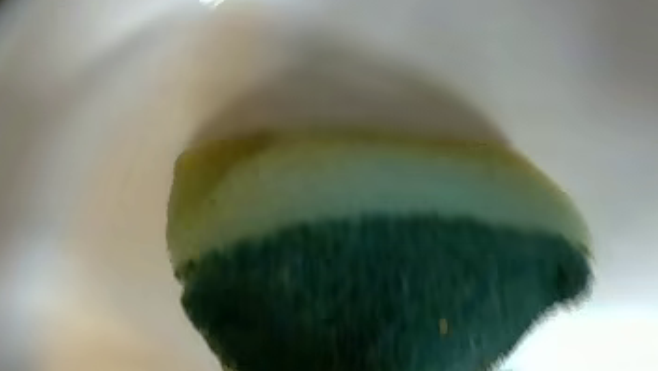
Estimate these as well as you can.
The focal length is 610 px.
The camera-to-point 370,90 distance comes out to 9.4 centimetres.
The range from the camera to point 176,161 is 9.3 centimetres.
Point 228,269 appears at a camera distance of 9.0 centimetres.
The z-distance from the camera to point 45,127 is 8.8 centimetres.
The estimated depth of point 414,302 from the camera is 8.9 centimetres.
